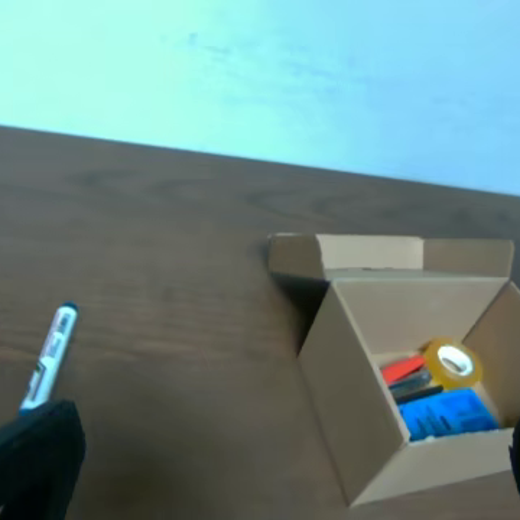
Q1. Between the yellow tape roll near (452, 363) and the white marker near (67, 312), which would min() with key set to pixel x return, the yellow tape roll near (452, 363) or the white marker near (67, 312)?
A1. the white marker

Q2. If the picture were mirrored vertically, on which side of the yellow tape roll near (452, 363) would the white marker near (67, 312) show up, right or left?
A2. left

